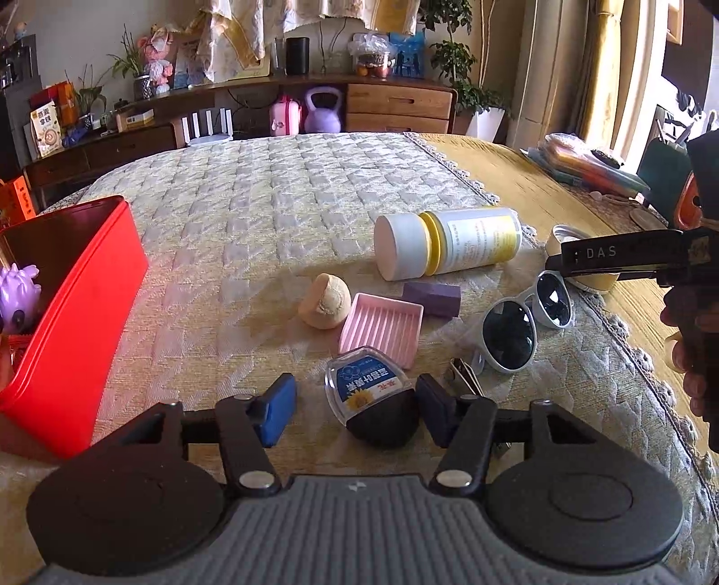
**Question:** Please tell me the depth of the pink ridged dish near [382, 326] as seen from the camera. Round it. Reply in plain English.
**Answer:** About 20 cm from the camera.

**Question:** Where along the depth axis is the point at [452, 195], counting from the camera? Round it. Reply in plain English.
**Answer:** The point at [452, 195] sits about 35 cm away.

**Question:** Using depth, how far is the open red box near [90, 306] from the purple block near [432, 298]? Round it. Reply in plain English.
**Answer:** Roughly 21 cm.

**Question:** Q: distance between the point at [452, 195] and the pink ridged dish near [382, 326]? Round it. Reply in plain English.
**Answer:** Straight line: 22 cm.

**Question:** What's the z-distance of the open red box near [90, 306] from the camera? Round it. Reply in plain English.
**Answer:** 15 cm from the camera.

